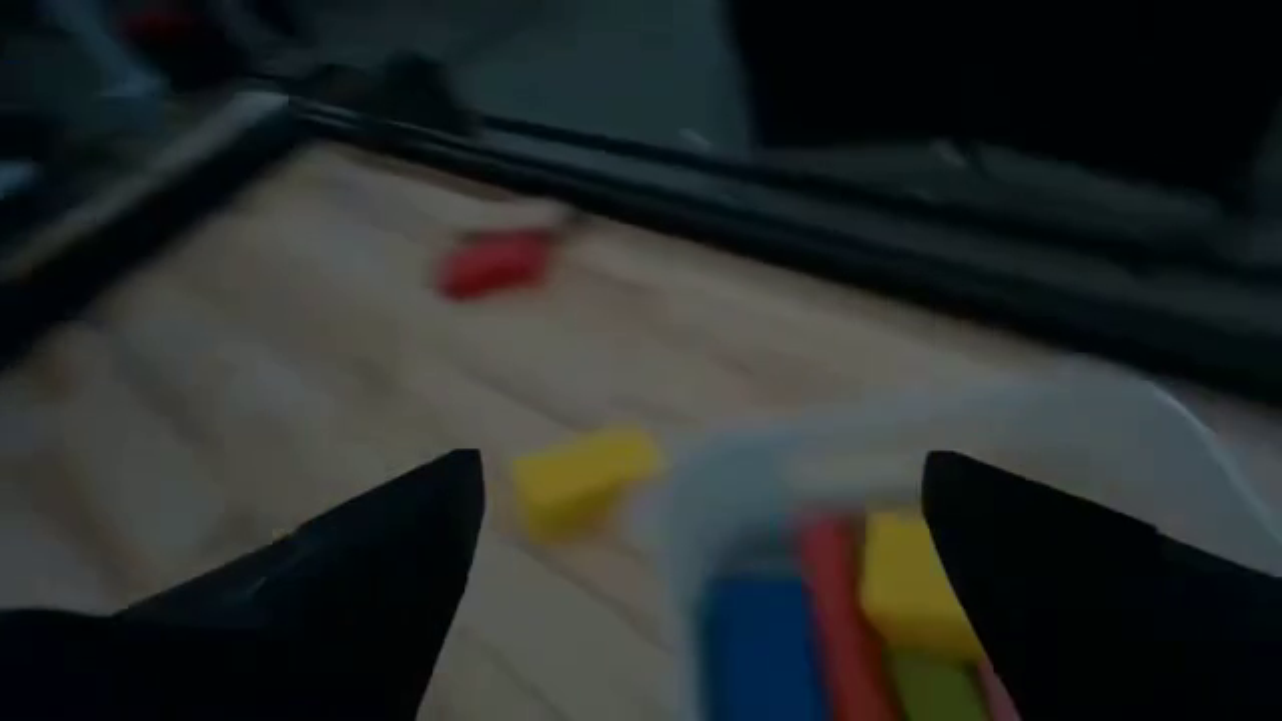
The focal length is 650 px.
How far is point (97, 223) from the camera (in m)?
0.559
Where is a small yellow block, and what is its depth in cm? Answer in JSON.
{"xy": [914, 611], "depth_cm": 17.3}
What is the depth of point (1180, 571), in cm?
6.5
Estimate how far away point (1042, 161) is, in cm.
149.6
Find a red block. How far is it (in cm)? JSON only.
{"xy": [495, 261], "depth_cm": 38.0}
